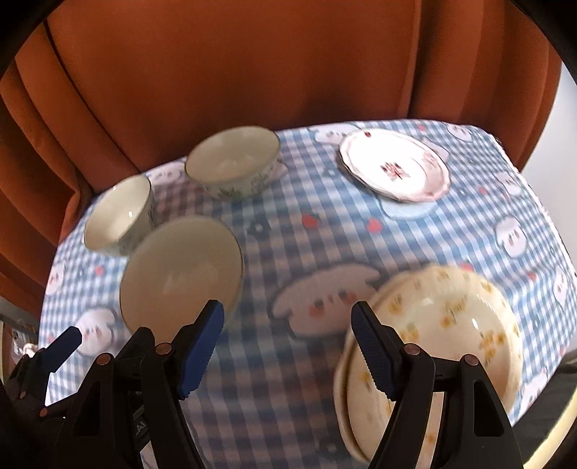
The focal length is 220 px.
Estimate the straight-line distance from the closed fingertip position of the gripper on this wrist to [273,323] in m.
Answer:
0.090

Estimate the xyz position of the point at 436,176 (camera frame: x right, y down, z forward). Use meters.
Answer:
(0.229, -0.109, 0.270)

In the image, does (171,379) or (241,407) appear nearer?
(171,379)

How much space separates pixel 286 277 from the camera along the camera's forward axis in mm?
236

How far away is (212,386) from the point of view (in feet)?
0.584

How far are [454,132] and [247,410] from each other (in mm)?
645

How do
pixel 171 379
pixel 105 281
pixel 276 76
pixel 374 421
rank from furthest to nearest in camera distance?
pixel 276 76 > pixel 105 281 > pixel 374 421 > pixel 171 379

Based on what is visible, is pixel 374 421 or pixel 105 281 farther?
pixel 105 281

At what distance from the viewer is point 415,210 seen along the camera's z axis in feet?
0.880

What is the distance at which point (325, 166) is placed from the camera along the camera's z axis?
32.7cm

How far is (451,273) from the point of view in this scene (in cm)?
16.9

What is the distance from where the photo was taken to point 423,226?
0.254 meters

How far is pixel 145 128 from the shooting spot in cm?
30.5

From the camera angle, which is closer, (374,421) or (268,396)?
(374,421)

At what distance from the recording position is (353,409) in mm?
127

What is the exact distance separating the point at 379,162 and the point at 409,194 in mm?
77

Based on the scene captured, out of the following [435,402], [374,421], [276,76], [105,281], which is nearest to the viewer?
[374,421]

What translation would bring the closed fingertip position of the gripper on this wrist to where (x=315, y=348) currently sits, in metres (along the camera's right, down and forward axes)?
(0.026, 0.059, 0.064)

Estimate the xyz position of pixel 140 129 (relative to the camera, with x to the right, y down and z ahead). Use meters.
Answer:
(-0.272, -0.219, 0.303)

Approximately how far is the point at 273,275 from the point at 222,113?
305mm

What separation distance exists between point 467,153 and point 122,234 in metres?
0.636

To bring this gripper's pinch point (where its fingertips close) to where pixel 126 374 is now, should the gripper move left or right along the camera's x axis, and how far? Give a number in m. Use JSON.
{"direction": "left", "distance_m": 0.063}

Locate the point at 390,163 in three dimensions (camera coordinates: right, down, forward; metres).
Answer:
(0.168, -0.136, 0.314)

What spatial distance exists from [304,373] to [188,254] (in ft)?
0.526

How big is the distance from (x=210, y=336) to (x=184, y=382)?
3.0 centimetres

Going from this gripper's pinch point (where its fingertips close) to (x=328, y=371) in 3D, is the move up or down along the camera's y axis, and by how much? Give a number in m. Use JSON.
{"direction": "down", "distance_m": 0.079}

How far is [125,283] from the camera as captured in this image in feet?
0.553
